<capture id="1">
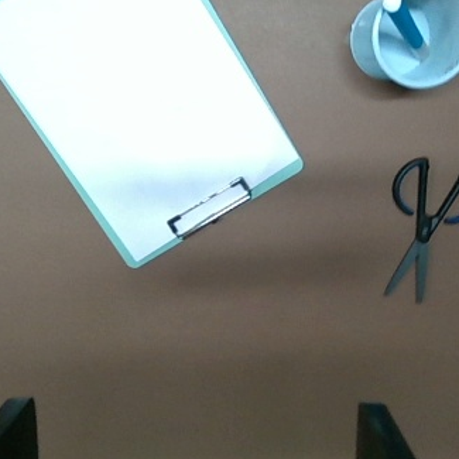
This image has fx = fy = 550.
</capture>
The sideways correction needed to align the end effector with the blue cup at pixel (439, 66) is twenty centimetres right.
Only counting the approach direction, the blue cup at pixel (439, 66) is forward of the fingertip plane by thirty-five centimetres.
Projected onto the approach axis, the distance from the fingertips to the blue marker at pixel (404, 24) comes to thirty-three centimetres.
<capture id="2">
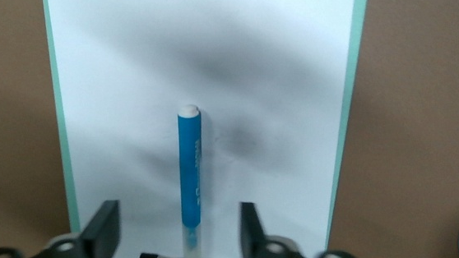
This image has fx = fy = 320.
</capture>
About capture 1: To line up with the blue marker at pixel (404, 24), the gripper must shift right.
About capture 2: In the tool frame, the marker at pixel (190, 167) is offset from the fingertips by zero centimetres right, zero centimetres up and seven centimetres forward.
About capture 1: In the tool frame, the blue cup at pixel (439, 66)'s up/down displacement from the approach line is sixteen centimetres up.
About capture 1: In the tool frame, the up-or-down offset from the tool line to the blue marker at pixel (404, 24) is nineteen centimetres up.
